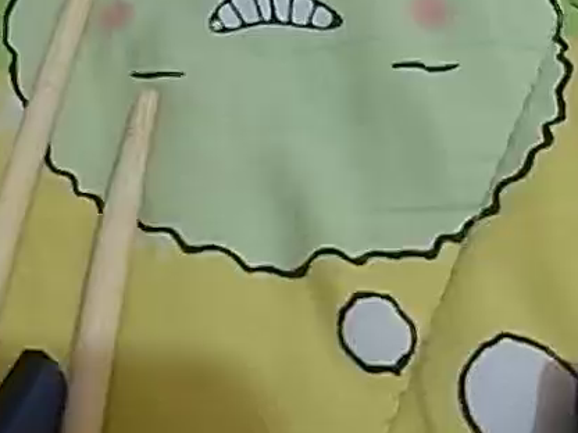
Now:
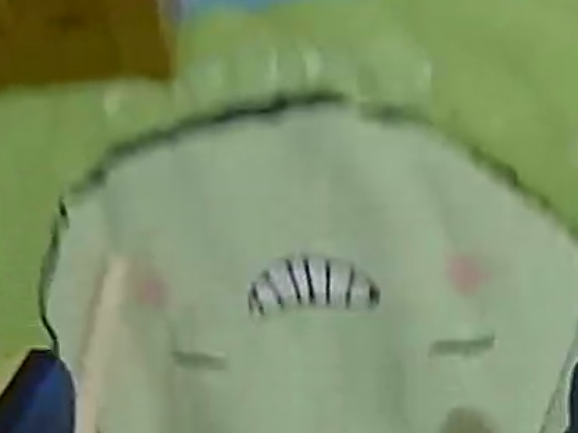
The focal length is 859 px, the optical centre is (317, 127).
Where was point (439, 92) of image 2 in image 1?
out of view
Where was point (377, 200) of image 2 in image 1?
out of view
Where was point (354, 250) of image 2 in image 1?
out of view
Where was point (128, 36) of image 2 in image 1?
out of view
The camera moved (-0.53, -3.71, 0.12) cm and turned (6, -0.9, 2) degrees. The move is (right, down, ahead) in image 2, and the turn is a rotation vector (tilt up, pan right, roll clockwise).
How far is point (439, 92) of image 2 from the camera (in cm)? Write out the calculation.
Match in image 1: out of view, so can't triangulate
Estimated depth ≈ 21.4 cm
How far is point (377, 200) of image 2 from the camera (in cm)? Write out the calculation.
Match in image 1: out of view, so can't triangulate
Estimated depth ≈ 18.8 cm
